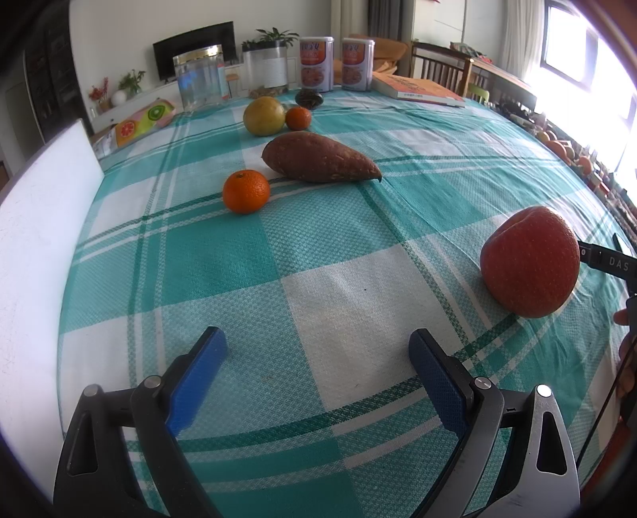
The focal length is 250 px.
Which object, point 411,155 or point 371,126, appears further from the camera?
point 371,126

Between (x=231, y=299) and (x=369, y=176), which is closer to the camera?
(x=231, y=299)

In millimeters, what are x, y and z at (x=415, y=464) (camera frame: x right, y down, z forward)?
(43, 87, 73)

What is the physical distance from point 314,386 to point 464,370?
0.06m

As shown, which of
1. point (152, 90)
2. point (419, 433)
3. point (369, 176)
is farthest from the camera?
point (152, 90)

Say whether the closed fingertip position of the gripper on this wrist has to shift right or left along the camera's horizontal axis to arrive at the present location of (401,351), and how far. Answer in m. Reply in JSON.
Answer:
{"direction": "right", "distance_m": 0.041}

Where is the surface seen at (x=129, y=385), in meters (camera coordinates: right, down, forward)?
(-0.100, 0.065, 0.092)

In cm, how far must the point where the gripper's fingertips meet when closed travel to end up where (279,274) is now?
3.5

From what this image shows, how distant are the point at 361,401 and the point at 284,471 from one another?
47 mm

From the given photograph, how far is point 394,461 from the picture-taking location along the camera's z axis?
0.248 ft

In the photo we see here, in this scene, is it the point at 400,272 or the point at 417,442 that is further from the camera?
the point at 400,272

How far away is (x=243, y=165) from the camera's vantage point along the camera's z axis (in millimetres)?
211

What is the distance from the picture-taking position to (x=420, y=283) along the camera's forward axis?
131 millimetres

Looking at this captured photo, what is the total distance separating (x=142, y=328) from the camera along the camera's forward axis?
11.3cm

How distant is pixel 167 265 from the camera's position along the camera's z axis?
141 millimetres

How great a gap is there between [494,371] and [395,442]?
6.5 centimetres

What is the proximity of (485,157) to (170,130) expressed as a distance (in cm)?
46.9

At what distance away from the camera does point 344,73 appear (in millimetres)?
381

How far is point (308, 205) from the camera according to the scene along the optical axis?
0.562 ft

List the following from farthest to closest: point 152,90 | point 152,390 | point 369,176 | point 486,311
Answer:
point 152,90
point 369,176
point 486,311
point 152,390

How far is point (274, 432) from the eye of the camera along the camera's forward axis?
87 mm

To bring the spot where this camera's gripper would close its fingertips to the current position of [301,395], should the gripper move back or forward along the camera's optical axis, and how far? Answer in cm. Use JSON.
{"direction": "back", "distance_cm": 3.3}

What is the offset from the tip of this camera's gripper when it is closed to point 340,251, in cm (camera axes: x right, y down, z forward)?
(1.5, -4.2, 1.7)

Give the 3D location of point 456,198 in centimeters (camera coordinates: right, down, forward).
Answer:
(12.4, -5.7, 18.5)

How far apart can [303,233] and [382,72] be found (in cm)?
180.0

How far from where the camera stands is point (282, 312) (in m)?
0.12

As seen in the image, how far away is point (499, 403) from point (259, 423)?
0.310ft
